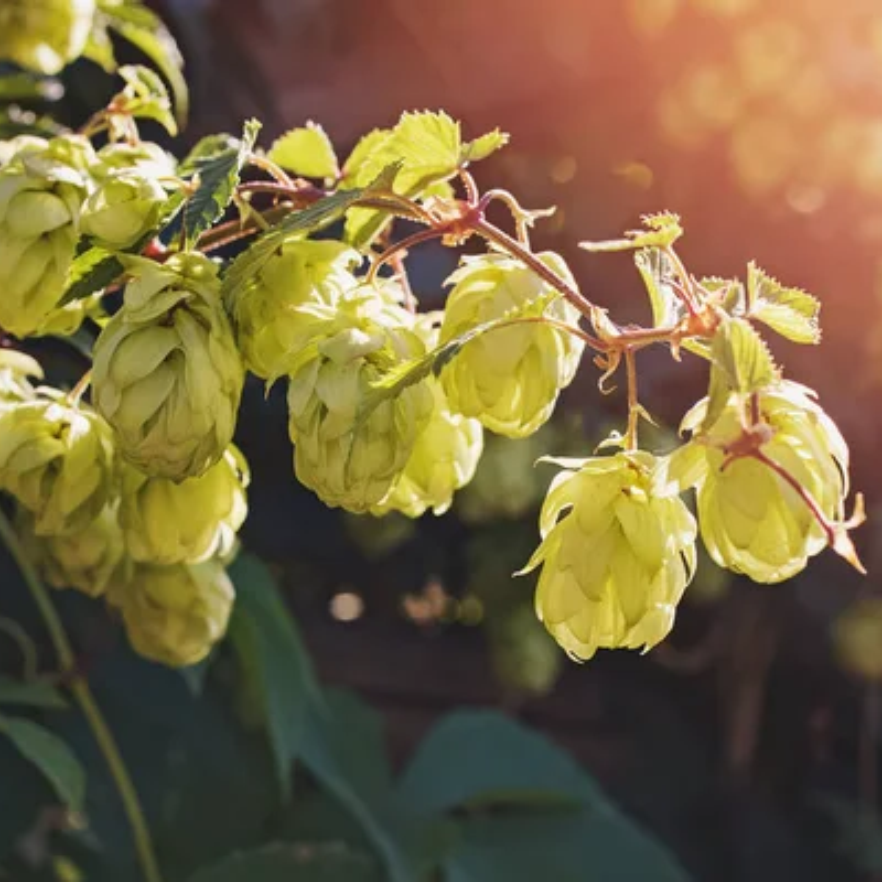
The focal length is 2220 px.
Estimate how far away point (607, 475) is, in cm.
41.0
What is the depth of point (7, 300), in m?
0.417
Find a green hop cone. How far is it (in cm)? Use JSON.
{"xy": [170, 369], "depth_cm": 39.1}
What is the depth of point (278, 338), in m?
0.410
